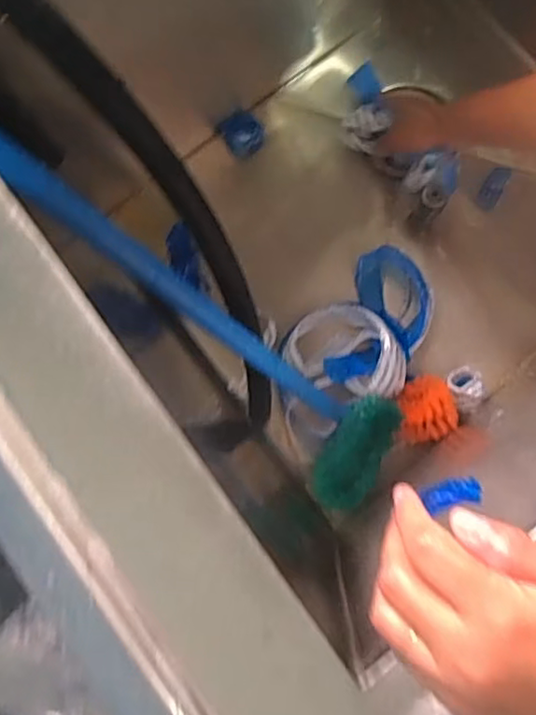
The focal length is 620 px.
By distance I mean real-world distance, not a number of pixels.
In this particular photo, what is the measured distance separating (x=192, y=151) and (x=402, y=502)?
0.529 m

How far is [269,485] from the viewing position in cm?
62.5

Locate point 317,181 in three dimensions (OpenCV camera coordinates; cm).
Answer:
(5.9, -21.2, 69.6)

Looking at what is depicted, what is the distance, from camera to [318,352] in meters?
0.680

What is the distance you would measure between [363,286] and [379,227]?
7.8 cm

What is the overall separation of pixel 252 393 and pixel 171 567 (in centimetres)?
34.1

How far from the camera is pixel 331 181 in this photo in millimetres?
695

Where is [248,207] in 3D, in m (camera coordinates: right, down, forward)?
(-0.020, -0.179, 0.695)

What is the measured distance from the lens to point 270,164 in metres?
0.697

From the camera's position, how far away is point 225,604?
32.4cm

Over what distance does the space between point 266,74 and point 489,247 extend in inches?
13.53

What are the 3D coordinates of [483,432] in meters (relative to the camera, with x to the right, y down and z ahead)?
(0.206, 0.063, 0.592)

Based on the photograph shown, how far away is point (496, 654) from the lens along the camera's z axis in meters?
0.260

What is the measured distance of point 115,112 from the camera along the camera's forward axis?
1.155 feet

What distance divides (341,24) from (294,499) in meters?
0.537

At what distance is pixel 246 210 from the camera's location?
0.695 m

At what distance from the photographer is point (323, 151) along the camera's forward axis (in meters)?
0.695
